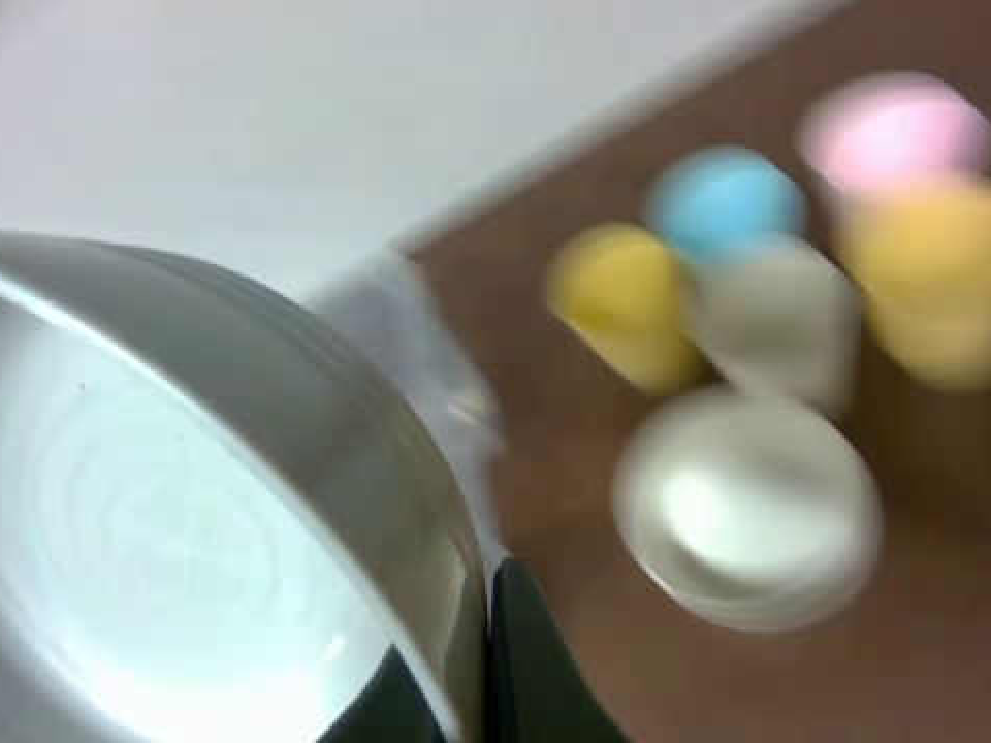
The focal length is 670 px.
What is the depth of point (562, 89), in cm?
57.2
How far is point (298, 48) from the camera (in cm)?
48.2
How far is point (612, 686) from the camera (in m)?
0.366
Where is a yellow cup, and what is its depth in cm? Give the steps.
Pixel: (616, 277)
Opposite edges: (595, 349), (676, 264)
Size in pixels = √((676 − 595)² + (349 − 264)²) = 117 px
Real size ≈ 6.8 cm
Depth = focal length × real size / size in pixels = 670 × 6.8 / 117 = 38.9 cm
